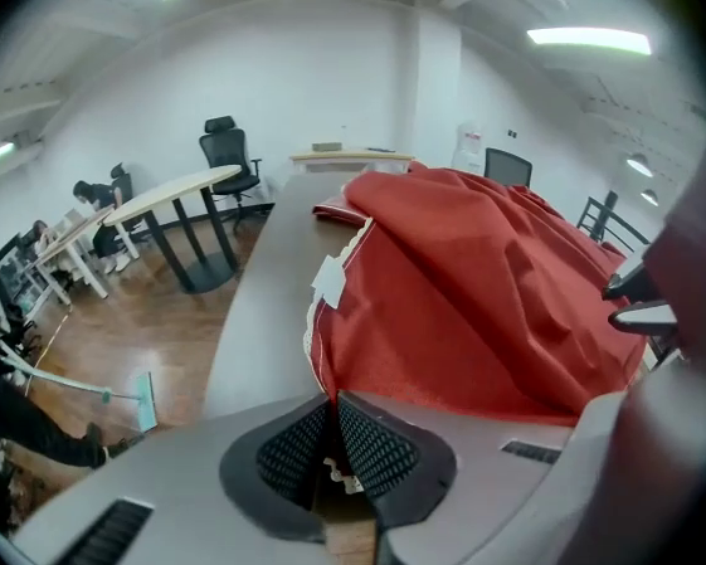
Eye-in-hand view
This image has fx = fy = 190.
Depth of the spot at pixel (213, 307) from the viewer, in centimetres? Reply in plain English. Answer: Measured from the camera, the spot at pixel (213, 307) is 109.8 cm away.
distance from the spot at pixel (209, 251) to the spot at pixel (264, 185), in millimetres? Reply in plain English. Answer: The estimated distance from the spot at pixel (264, 185) to the spot at pixel (209, 251) is 1097 mm.
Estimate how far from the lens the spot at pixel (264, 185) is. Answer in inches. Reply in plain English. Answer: The spot at pixel (264, 185) lies at roughly 83.8 in from the camera.
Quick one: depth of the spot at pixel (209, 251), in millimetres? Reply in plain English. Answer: From the viewpoint of this photo, the spot at pixel (209, 251) is 1626 mm away.
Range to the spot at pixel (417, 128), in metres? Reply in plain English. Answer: The z-distance from the camera to the spot at pixel (417, 128) is 1.816 m.
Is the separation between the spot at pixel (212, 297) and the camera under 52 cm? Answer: No
